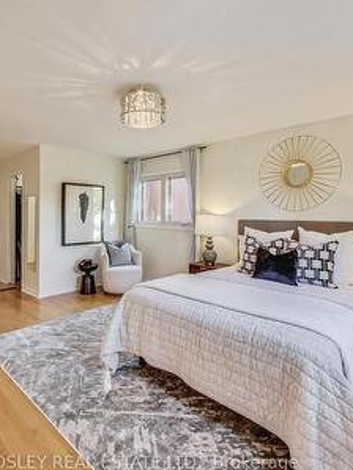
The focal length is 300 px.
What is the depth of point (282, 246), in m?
3.117
